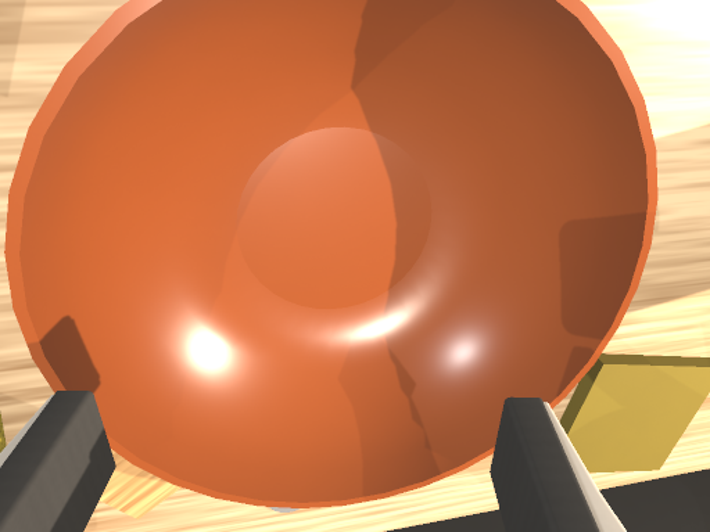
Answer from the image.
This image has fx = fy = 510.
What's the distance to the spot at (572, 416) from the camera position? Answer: 25.8 centimeters.
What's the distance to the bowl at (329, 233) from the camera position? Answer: 18.4 centimeters.
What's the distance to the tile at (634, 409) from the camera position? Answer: 26.1 centimeters.
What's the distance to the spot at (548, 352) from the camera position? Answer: 18.3 centimeters.
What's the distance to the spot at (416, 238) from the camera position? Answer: 19.2 centimeters.
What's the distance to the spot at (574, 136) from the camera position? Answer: 15.3 centimeters.
